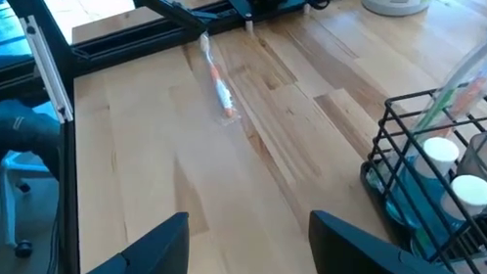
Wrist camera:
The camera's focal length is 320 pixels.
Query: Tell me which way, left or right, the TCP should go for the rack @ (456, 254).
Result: right
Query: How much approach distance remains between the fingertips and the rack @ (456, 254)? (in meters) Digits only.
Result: 0.087
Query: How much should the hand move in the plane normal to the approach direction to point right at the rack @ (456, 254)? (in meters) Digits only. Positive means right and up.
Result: (0.151, -0.078)
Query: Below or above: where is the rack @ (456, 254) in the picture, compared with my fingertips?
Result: below
